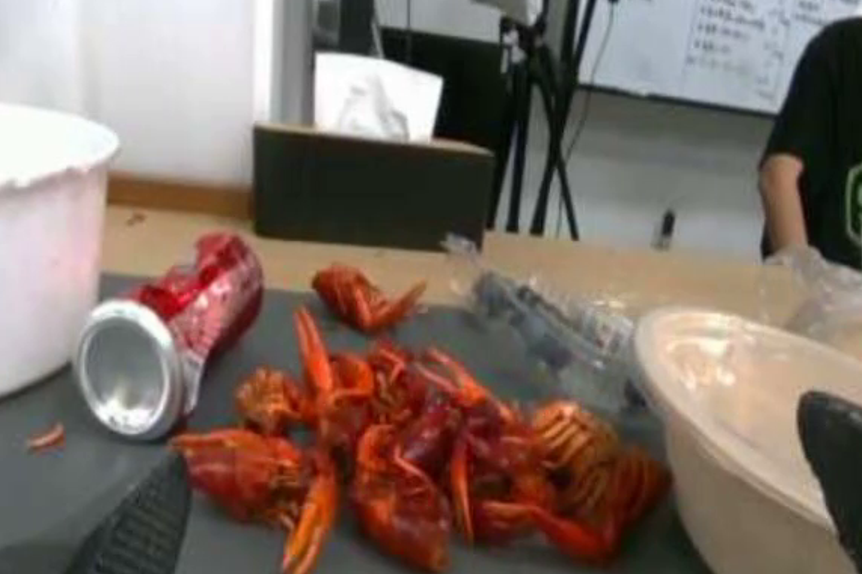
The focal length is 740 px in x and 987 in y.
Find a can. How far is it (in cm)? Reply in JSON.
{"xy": [149, 341], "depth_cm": 35.2}
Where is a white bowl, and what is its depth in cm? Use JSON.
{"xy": [727, 378], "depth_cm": 38.6}
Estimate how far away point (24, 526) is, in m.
0.306
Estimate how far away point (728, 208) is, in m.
2.906
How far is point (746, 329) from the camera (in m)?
0.401
